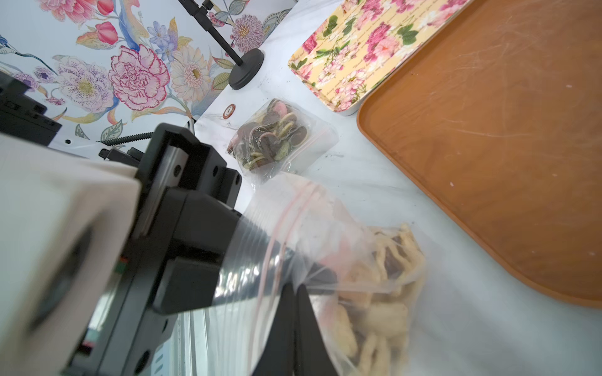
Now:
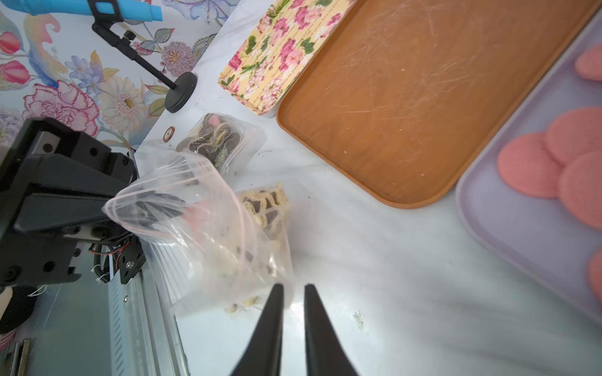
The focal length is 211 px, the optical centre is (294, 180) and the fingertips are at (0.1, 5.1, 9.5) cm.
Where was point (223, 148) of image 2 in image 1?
[287, 141]
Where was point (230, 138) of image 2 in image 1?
[297, 132]
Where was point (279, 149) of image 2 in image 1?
[354, 156]
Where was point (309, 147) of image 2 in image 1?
[398, 165]
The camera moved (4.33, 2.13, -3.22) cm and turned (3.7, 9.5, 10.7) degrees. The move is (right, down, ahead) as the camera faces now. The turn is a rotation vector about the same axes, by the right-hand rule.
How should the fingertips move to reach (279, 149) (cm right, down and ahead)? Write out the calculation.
Match in image 1: (354, 156)
Lens distortion: small
Corrected for the turn = (354, 156) rotated by (-3.7, -9.5, -10.7) degrees = (314, 163)
Parallax in x = 314 - 279 = 35 px
Pixels from centre = 314 - 294 = 20 px
Depth = (focal length * move right - pixels from centre * move ahead) / parallax = (211 * 4.33 - 20 * (-3.22)) / 35 = (913.63 - (-64.4)) / 35 = 978.03 / 35 = 27.9 cm
Right of the camera ~ -2.0 cm
Down from the camera ~ -3.8 cm
From the fingertips = (right, down, depth) - fingertips = (-2.0, -3.8, 27.9) - (0.1, 5.1, 9.5) = (-2.1, -8.9, 18.4) cm
If I closed now, would that point be between the fingertips? no
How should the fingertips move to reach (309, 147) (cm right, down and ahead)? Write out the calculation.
Match in image 1: (398, 165)
Lens distortion: small
Corrected for the turn = (398, 165) rotated by (-3.7, -9.5, -10.7) degrees = (354, 164)
Parallax in x = 354 - 309 = 45 px
Pixels from centre = 354 - 294 = 60 px
Depth = (focal length * move right - pixels from centre * move ahead) / parallax = (211 * 4.33 - 60 * (-3.22)) / 45 = (913.63 - (-193.2)) / 45 = 1106.83 / 45 = 24.6 cm
Right of the camera ~ 1.9 cm
Down from the camera ~ -3.6 cm
From the fingertips = (right, down, depth) - fingertips = (1.9, -3.6, 24.6) - (0.1, 5.1, 9.5) = (1.8, -8.7, 15.1) cm
If I closed now, would that point be between the fingertips? no
